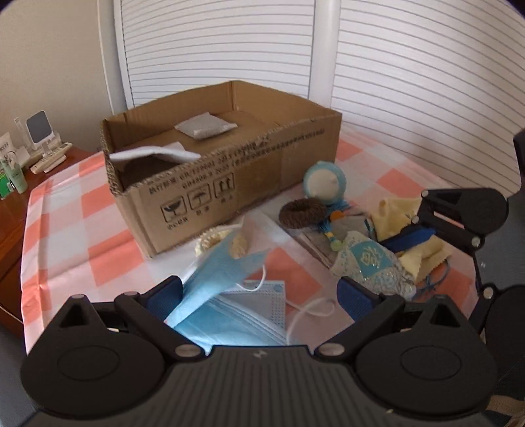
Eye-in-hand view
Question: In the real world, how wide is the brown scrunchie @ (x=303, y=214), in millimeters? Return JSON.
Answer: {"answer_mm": 47}

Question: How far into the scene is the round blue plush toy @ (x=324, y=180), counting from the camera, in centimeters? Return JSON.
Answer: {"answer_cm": 22.7}

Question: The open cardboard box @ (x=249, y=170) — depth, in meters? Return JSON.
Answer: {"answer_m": 0.213}

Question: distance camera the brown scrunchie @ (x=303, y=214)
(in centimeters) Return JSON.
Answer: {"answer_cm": 21.8}

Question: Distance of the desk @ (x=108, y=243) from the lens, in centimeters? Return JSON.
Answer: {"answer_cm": 21.3}

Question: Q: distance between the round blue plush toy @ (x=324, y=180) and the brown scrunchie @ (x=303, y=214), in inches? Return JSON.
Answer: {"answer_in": 1.6}

